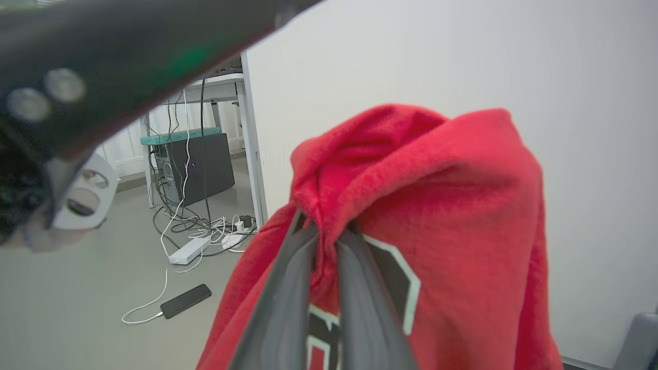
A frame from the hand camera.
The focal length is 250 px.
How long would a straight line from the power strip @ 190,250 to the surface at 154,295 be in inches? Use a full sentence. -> The power strip @ 190,250 and the surface at 154,295 sit about 11.3in from each other.
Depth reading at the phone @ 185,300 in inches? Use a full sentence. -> From the viewpoint of this photo, the phone @ 185,300 is 36.6in away.
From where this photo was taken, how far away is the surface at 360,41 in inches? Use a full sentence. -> The surface at 360,41 lies at roughly 23.4in from the camera.
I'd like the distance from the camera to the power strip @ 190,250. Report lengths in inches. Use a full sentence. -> The camera is separated from the power strip @ 190,250 by 48.2in.
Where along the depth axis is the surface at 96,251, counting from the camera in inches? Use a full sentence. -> The surface at 96,251 appears at a camera distance of 50.8in.
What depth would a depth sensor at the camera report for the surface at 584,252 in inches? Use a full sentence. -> Seen from the camera, the surface at 584,252 lies at a depth of 19.1in.
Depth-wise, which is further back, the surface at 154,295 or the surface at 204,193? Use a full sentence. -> Comparing the surface at 154,295 with the surface at 204,193, the object at greater depth is the surface at 204,193.
